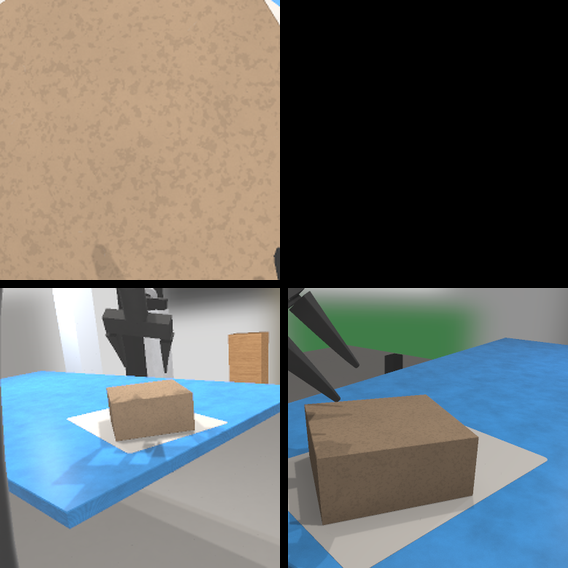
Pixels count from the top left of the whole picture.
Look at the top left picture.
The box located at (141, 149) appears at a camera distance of 0.185 metres.
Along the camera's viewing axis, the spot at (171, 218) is 0.180 metres out.
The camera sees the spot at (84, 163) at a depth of 0.189 metres.
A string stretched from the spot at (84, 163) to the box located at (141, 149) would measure 0.028 metres.
